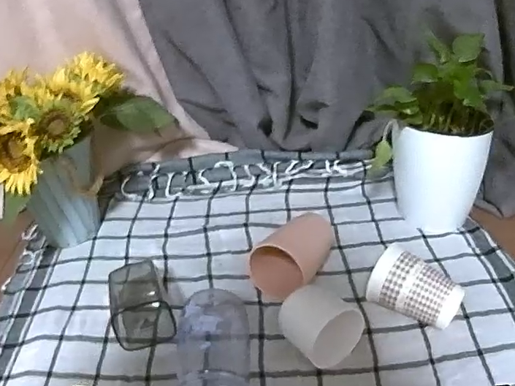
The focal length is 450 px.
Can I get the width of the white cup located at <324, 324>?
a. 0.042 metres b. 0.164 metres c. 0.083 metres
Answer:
c
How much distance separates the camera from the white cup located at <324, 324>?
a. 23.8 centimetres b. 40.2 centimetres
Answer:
b
